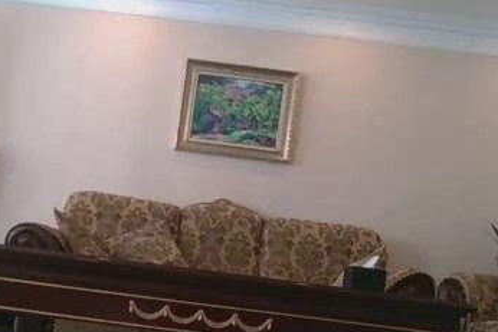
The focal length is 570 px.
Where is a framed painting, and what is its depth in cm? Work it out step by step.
Position in the image: (236, 108)
Opposite edges: (182, 104), (295, 118)
Apparent span = √((295 − 182)² + (118 − 104)²) = 114 px
Physical span ≈ 79.6 cm
Distance = focal length × physical span / apparent span = 570 × 79.6 / 114 = 398.0 cm
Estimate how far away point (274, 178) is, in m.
3.930
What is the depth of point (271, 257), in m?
3.559
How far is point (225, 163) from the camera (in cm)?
394.6
